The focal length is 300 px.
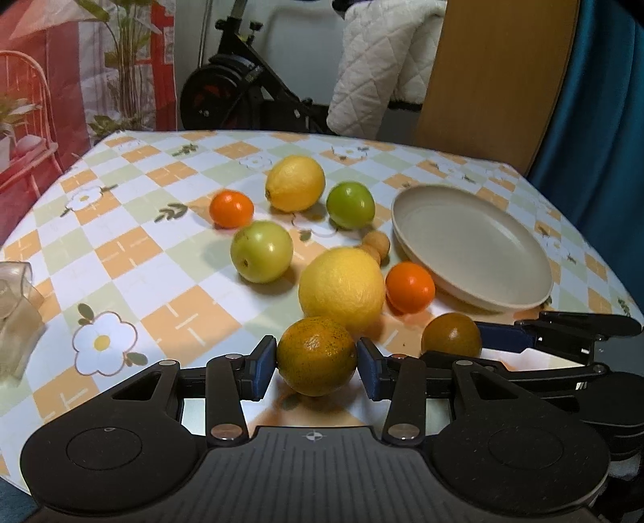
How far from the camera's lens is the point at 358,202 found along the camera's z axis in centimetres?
27.2

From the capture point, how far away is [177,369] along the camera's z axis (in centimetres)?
8.9

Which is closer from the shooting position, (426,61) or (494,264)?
(494,264)

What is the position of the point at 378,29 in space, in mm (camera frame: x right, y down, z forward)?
(175, -666, 614)

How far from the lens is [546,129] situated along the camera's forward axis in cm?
50.3

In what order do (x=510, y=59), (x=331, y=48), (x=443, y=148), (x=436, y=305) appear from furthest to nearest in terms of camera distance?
(x=331, y=48) → (x=443, y=148) → (x=510, y=59) → (x=436, y=305)

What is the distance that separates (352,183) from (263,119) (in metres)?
1.063

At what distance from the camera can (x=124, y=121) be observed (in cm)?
74.7

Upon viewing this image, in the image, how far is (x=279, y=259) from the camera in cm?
21.4

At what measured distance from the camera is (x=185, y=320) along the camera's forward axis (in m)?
0.200

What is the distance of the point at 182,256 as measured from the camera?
244 millimetres

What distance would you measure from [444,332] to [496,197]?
37.0cm

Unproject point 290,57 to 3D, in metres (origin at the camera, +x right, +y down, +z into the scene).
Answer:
(-0.115, -1.002, 1.139)

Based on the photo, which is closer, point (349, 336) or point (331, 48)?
point (349, 336)

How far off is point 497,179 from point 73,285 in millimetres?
658

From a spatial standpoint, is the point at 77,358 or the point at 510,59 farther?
the point at 510,59

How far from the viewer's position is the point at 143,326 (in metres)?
0.190

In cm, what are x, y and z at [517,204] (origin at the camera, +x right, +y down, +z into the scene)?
(34.5, -11.6, 41.9)

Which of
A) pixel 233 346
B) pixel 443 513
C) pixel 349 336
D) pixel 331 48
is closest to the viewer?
pixel 443 513

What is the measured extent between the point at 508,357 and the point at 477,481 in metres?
0.213

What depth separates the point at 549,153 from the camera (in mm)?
516

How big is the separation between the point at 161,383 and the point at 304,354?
7.6 cm

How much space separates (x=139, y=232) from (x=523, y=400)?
311 mm
